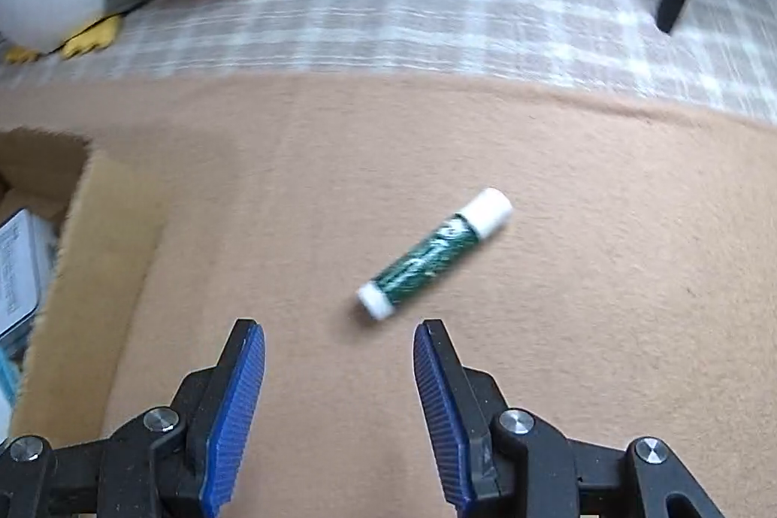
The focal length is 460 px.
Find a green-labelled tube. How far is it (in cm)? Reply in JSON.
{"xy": [470, 225], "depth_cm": 18.0}
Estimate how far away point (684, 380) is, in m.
0.144
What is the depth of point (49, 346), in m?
0.152
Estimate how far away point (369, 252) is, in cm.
20.1
